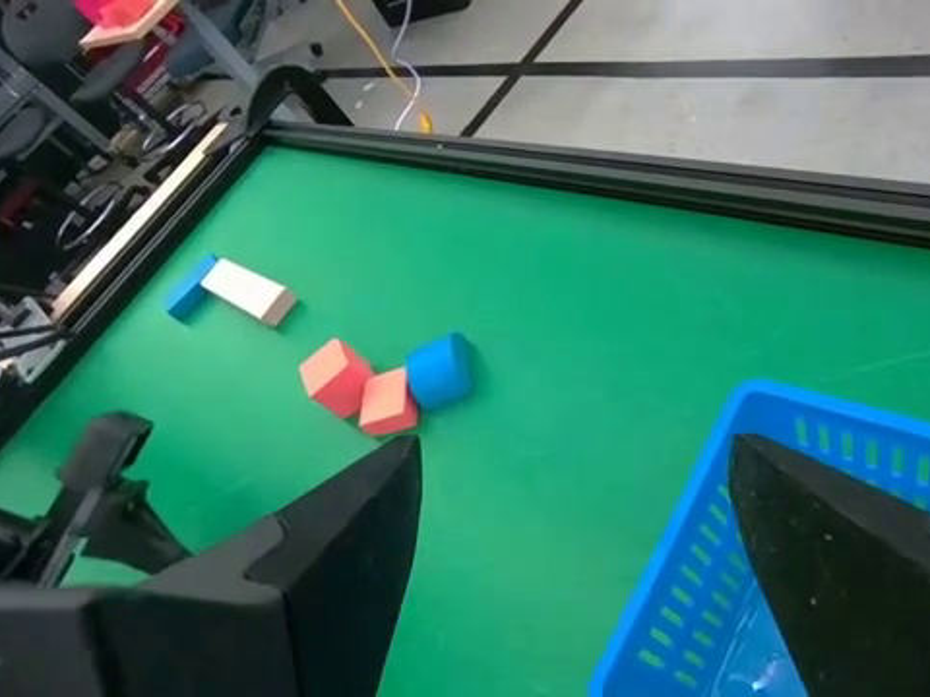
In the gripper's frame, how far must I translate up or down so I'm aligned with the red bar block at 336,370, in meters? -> Go 0.077 m down.
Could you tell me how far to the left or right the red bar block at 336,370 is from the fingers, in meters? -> Maybe 0.110 m to the left.
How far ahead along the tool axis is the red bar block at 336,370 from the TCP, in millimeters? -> 229 mm ahead.
